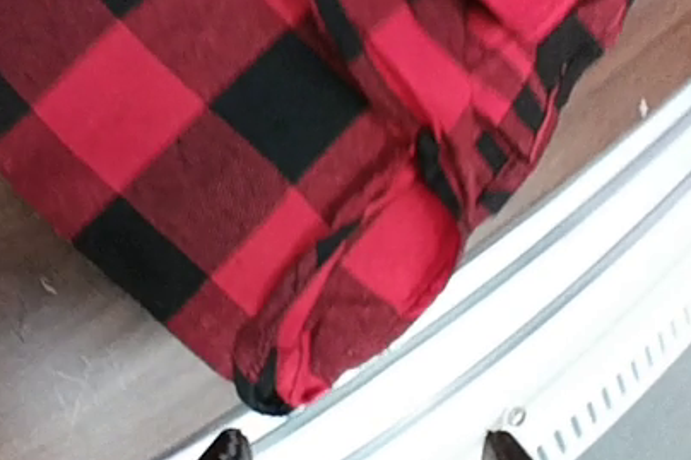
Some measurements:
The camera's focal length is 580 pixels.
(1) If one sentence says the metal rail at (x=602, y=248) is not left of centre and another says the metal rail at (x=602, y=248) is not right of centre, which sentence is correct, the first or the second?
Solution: the first
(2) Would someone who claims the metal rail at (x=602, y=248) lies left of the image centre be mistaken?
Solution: yes
